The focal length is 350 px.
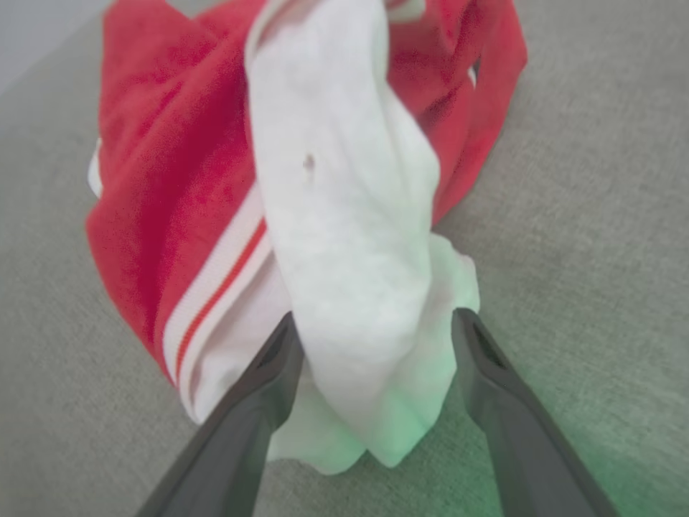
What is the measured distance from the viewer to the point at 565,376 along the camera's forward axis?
4.15 inches

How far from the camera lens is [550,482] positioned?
0.057 meters

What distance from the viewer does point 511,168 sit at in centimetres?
14.3

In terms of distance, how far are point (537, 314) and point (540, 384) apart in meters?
0.023

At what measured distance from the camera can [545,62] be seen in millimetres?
169

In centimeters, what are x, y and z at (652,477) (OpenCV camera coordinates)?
(8.5, 6.1, 8.9)

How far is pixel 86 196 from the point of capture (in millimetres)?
222

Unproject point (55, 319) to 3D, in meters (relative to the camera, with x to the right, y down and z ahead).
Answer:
(-0.151, 0.032, 0.192)

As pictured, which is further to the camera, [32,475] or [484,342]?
[32,475]

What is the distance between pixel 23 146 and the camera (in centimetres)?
28.0

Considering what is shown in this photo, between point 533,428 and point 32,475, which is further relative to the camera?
point 32,475

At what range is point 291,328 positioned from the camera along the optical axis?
3.72 inches

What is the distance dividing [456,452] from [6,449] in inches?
8.38

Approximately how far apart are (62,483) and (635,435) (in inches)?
8.61

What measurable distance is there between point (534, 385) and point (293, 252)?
0.086m

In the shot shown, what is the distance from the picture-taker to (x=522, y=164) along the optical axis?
142mm

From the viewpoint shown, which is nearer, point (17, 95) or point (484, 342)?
point (484, 342)

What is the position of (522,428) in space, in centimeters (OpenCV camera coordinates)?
(3.4, 3.3, 6.6)

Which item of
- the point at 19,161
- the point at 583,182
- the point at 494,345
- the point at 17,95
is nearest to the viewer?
the point at 494,345

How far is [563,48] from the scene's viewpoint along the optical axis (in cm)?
17.2

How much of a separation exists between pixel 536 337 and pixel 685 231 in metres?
0.066

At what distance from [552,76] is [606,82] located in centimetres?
2.4

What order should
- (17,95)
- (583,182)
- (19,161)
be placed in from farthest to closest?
(17,95) → (19,161) → (583,182)
